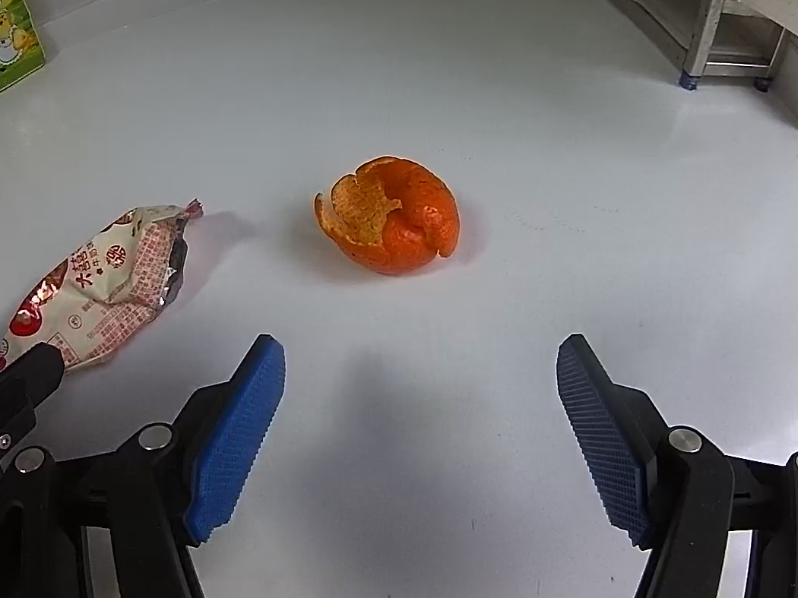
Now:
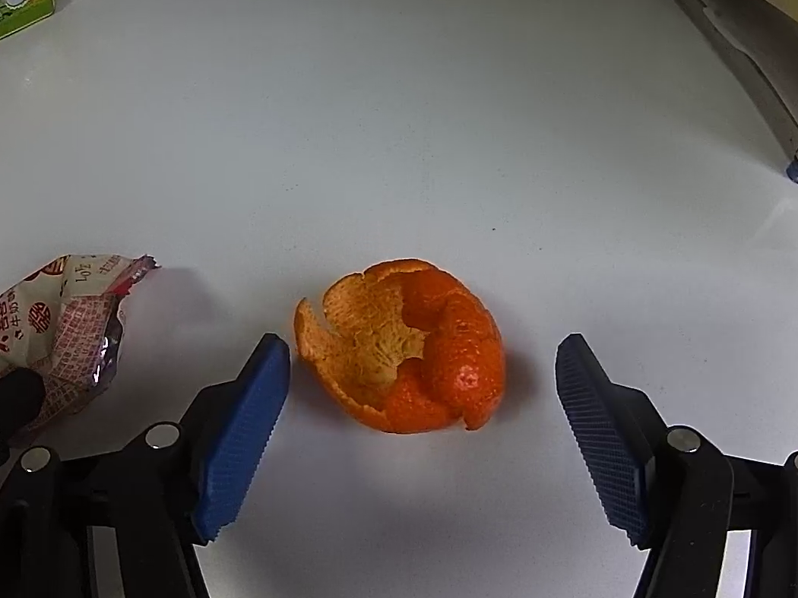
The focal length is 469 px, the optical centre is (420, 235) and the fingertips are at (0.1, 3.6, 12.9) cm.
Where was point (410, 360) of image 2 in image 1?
[394, 211]
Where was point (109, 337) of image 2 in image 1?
[173, 263]
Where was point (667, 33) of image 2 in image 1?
out of view
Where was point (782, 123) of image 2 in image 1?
[669, 46]
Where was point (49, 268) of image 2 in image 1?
[120, 220]
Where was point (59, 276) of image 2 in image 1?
[129, 223]
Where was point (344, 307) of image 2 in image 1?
[345, 201]
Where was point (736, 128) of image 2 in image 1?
[634, 61]
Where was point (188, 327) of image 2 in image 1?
[234, 249]
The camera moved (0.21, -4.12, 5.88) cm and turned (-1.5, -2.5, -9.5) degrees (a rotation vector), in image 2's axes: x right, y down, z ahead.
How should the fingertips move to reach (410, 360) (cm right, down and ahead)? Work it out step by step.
Match in image 1: (394, 211)
Lens distortion: small
Without the rotation = (394, 211) rotated by (1.5, 2.5, 9.5) degrees = (420, 196)
Shift in y = 196 - 360 = -164 px
Pixels from centre = 196 - 235 = -39 px
Depth = (focal length * move down - pixels from centre * move ahead) / shift = (469 * (-4.12) - (-39) * 5.88) / (-164) = (-1932.28 - (-229.32)) / (-164) = -1702.96 / (-164) = 10.4 cm
Right of the camera = (x - centre x) * depth / focal length = (410 - 420) * 10.4 / 469 = -0.2 cm
Down from the camera = (y - centre y) * depth / focal length = (360 - 235) * 10.4 / 469 = 2.8 cm
From the fingertips = (right, down, depth) - fingertips = (-0.2, 2.8, 10.4) - (0.1, 3.6, 12.9) = (-0.3, -0.8, -2.5) cm
Between the fingers? maybe
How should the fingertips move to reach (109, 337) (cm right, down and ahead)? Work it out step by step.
Match in image 1: (173, 263)
Lens distortion: too large to triangulate
Estimated depth ~ 11.2 cm
Right of the camera ~ -9.0 cm
Down from the camera ~ 3.0 cm
From the fingertips = (right, down, depth) - fingertips = (-9.0, 3.0, 11.2) - (0.1, 3.6, 12.9) = (-9.1, -0.6, -1.7) cm
Between the fingers? no
